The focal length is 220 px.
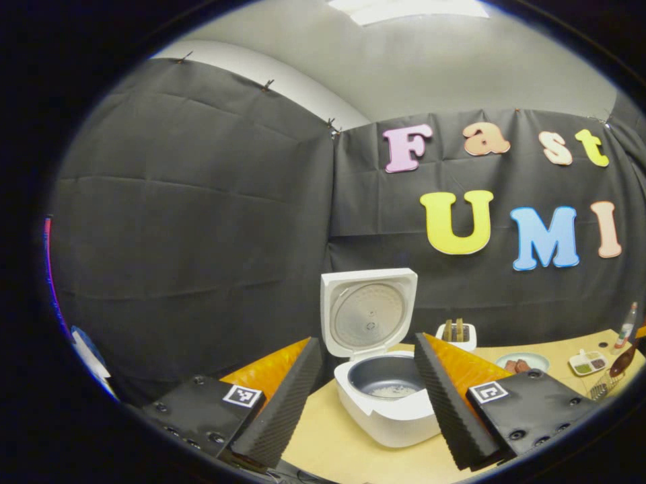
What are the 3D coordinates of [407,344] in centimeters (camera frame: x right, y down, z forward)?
(40.0, 58.8, 90.1)

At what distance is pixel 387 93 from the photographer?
2191 millimetres

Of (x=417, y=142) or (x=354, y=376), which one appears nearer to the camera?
(x=354, y=376)

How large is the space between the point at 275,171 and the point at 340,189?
470 millimetres

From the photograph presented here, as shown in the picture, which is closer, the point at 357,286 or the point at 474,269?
the point at 357,286

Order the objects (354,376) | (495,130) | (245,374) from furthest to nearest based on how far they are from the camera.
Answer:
(495,130)
(354,376)
(245,374)

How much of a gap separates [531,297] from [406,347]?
2.215ft

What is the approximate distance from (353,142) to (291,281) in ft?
3.663

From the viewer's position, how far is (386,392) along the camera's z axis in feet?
1.526

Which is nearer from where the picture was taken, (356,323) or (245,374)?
(245,374)

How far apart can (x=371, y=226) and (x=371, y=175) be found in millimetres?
373

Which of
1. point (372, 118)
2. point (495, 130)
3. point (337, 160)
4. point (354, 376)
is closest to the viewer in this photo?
point (354, 376)

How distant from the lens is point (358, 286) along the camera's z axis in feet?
1.620

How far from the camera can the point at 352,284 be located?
48.9 cm

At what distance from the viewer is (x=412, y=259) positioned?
98.0 centimetres

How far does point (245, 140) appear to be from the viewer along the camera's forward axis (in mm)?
889

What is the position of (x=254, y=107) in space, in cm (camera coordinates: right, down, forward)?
(-41.1, -80.9, 91.0)

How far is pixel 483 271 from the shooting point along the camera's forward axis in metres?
0.762

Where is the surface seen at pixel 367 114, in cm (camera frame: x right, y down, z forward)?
(60.3, -231.2, 281.2)

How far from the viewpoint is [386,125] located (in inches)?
47.79

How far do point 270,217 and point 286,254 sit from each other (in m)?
0.218

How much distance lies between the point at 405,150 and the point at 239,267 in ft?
3.685

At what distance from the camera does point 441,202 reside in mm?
917
